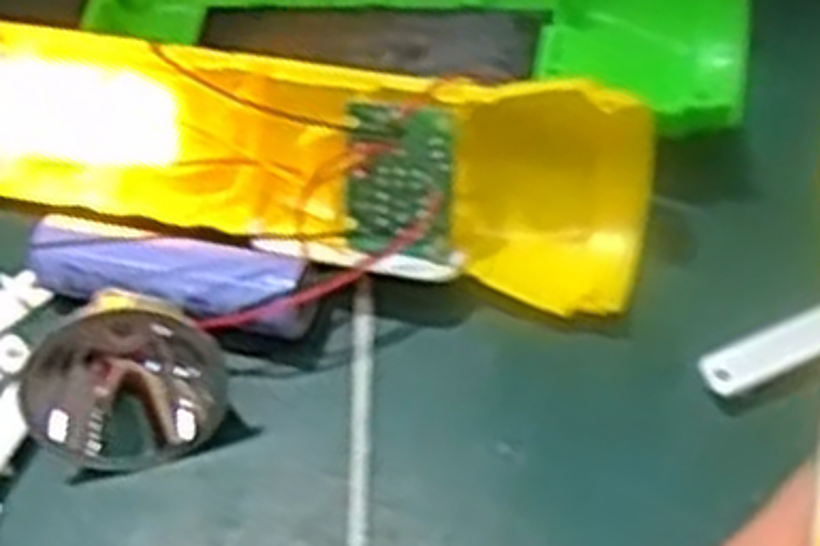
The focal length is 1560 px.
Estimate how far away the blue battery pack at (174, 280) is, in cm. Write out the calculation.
Endpoints: (27, 250), (314, 304)
Real size ~ 6.8 cm
Apparent size = sqrt((314 - 27)**2 + (304 - 250)**2) = 292 px
Depth = focal length * real size / apparent size = 1560 * 6.8 / 292 = 36.3 cm
